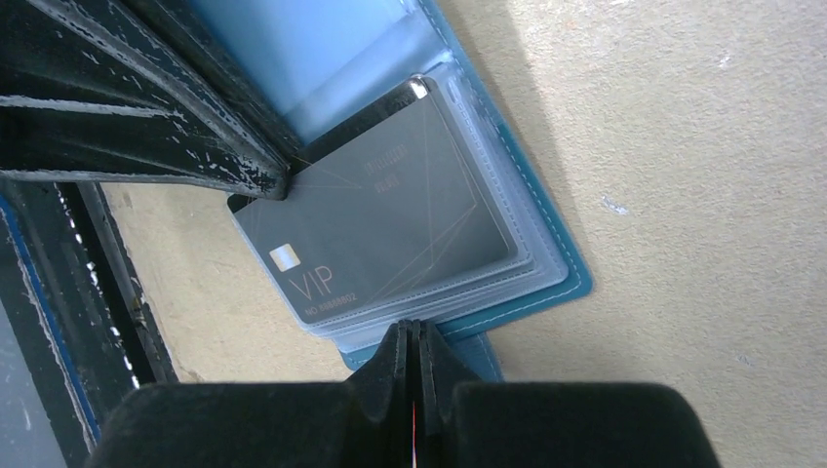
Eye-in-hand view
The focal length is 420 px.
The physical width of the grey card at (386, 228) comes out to 2.1 inches.
